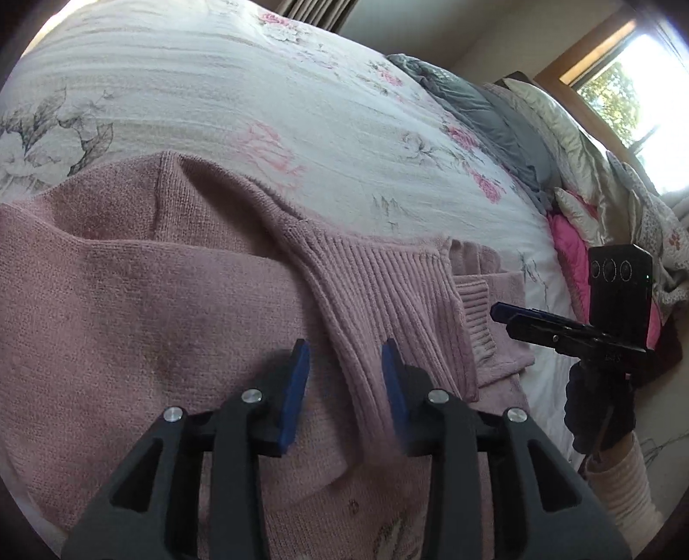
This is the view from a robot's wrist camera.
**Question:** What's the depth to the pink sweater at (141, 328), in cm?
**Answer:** Estimated at 8.4 centimetres.

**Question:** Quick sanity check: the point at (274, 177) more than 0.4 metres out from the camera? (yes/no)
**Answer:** no

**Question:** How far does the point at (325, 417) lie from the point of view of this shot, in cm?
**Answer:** Somewhere near 12.0 centimetres.

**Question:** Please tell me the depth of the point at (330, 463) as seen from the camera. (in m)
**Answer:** I'd say 0.111 metres.

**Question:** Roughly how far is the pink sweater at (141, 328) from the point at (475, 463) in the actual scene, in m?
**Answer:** The distance is about 0.123 metres.

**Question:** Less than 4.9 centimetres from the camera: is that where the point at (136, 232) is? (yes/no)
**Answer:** no

